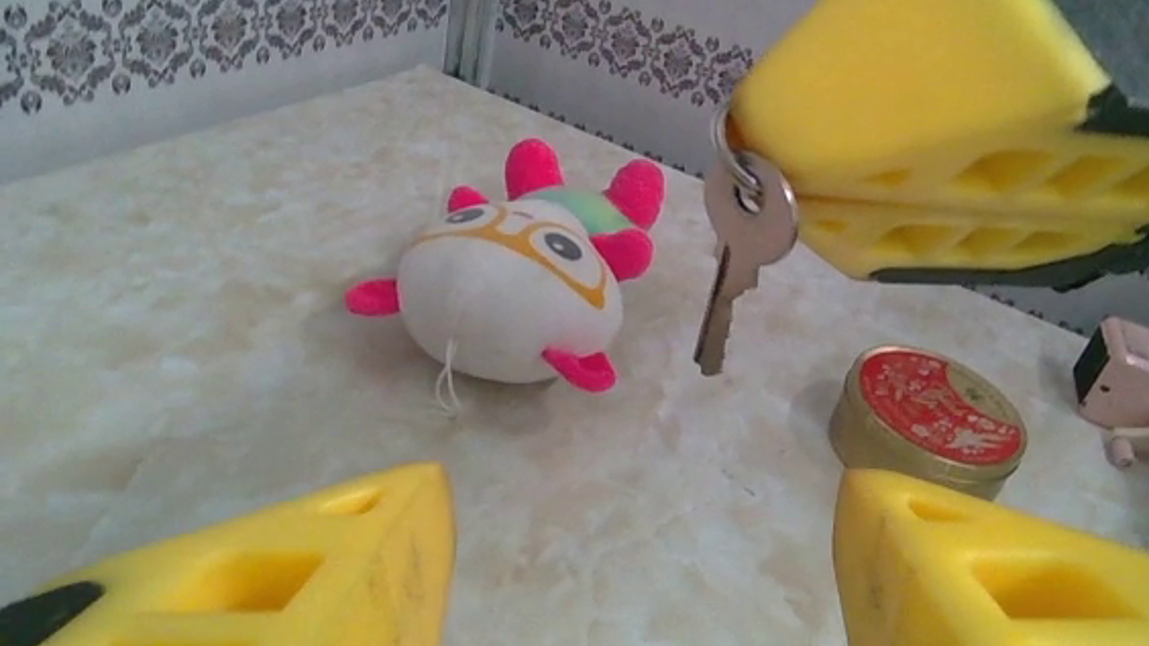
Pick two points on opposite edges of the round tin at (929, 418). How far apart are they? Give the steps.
Actual size ≈ 9.6 cm
Endpoints: (842, 399), (1025, 440)
Apparent size = √((1025 - 842)² + (440 - 399)²) = 188 px
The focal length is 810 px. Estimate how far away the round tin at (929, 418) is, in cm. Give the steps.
Distance from the camera = focal length · actual size / apparent size = 810 · 9.6 / 188 = 41.4 cm
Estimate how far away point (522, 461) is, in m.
0.394
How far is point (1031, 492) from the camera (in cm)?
45.0
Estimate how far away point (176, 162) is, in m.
0.567
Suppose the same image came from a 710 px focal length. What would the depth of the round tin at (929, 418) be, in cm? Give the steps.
Distance from the camera = focal length · actual size / apparent size = 710 · 9.6 / 188 = 36.3 cm
